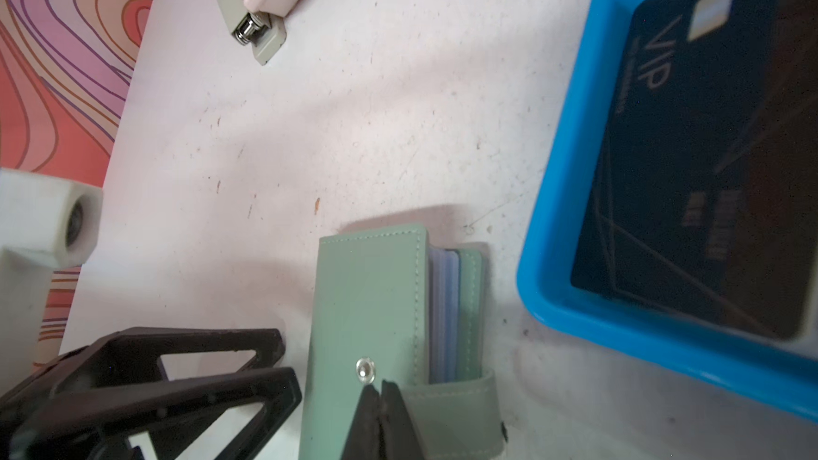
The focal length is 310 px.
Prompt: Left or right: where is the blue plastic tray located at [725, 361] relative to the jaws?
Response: right

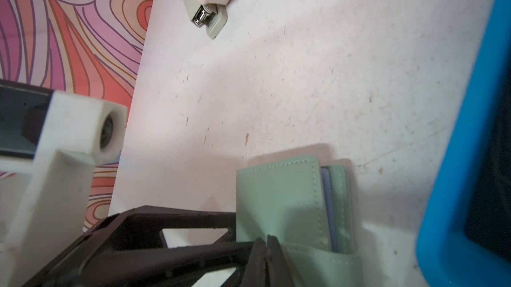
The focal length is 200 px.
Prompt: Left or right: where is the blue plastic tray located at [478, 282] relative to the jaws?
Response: right

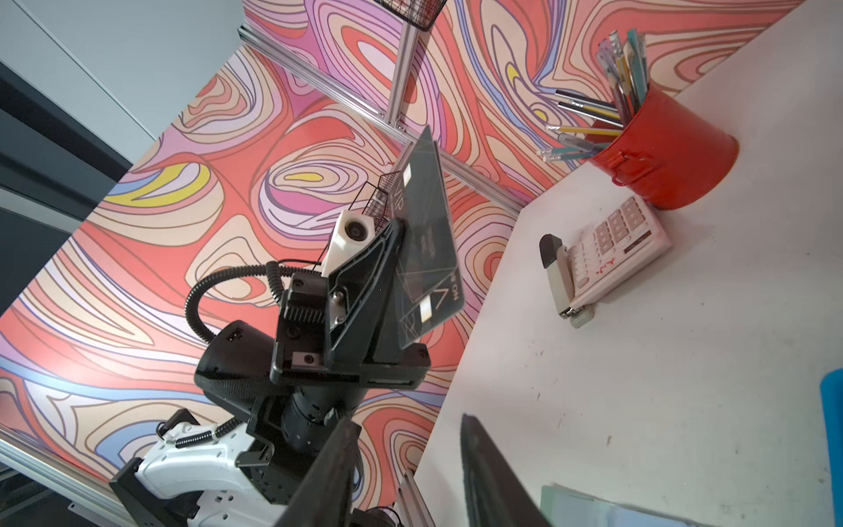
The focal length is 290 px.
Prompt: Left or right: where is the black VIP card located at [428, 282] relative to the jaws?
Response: right

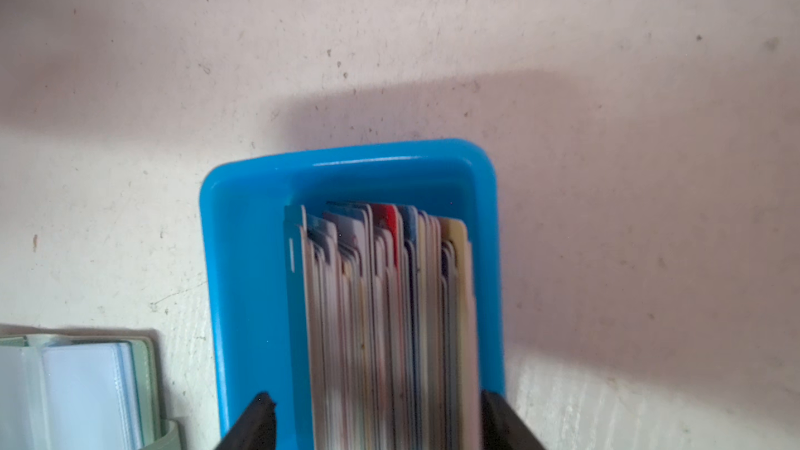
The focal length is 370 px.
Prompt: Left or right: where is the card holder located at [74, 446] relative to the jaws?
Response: left

